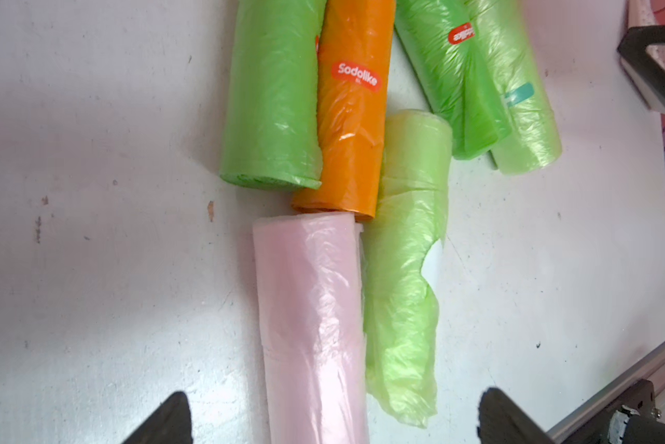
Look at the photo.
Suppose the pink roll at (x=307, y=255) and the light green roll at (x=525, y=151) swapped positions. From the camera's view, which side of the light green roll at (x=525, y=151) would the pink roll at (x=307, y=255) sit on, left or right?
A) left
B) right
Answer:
B
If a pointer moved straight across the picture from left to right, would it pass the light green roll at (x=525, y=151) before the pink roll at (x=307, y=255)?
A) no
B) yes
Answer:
A
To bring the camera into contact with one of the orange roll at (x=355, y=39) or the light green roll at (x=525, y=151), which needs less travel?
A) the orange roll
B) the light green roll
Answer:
A
